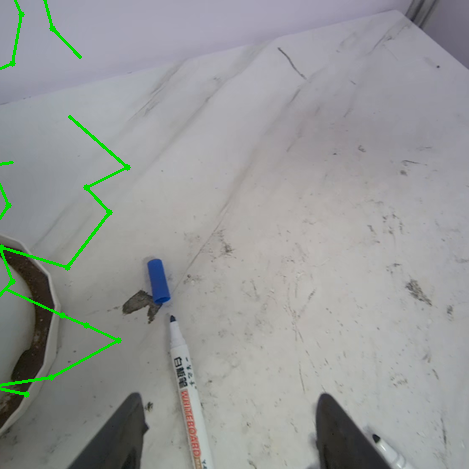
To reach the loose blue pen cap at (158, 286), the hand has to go left.
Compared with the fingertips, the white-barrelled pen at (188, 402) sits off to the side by 34 millimeters to the left.
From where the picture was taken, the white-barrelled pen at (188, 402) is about 209 millimeters away.
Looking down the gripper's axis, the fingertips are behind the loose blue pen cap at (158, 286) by 136 millimeters.
